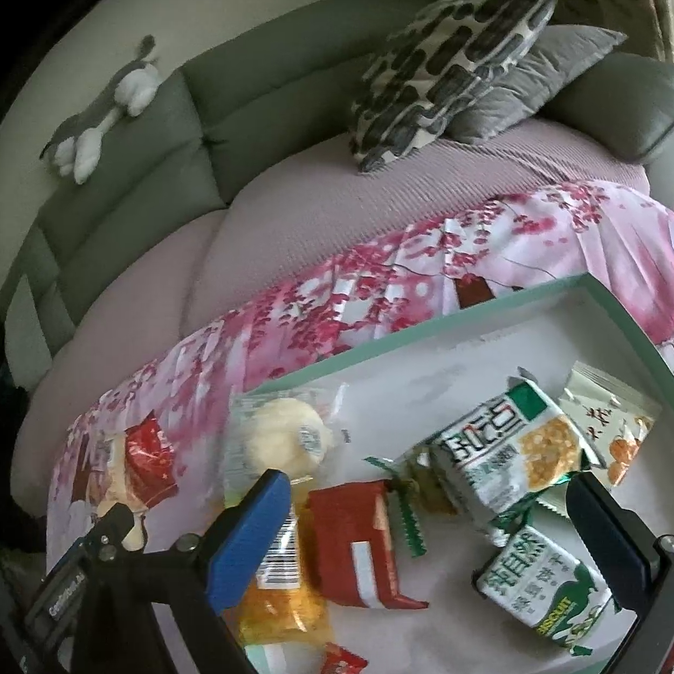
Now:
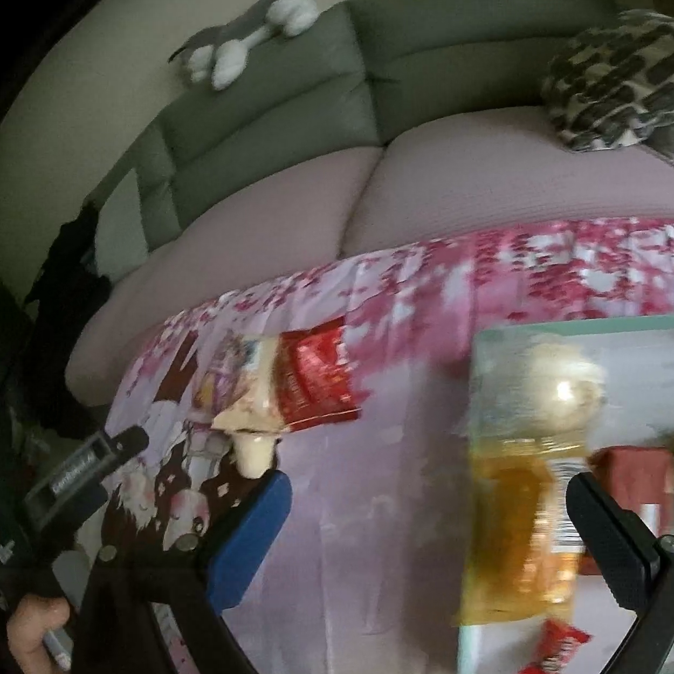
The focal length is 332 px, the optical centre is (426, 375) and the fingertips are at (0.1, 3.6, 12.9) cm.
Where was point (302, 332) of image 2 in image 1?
[135, 428]
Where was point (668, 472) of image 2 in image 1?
[378, 507]
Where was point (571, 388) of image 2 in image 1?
[284, 441]
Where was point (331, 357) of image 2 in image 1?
[156, 444]
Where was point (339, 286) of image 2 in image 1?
[167, 374]
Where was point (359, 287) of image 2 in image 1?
[178, 373]
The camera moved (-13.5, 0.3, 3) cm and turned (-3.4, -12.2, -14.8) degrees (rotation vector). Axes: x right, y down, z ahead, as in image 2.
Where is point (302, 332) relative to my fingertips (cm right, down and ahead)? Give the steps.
Same point in image 1: (135, 428)
Lens distortion: too large to triangulate
Depth by eye ≈ 25.4 cm
Right of the camera ≈ -10.0 cm
Down from the camera ≈ -3.4 cm
Offset = (right, down, depth) − fingertips = (-10.0, -3.4, 25.4) − (0.1, 3.6, 12.9) = (-10.1, -7.0, 12.5) cm
If I closed now, would that point be between the fingertips? no
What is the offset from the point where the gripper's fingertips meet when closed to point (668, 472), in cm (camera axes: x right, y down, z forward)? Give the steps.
Same point in image 1: (378, 507)
Lens distortion: too large to triangulate
Depth by eye ≈ 13.4 cm
Right of the camera ≈ 12.7 cm
Down from the camera ≈ 5.1 cm
Offset = (right, down, depth) − fingertips = (12.7, 5.1, 13.4) − (0.1, 3.6, 12.9) = (12.6, 1.5, 0.5) cm
If I closed now, would that point be between the fingertips? no
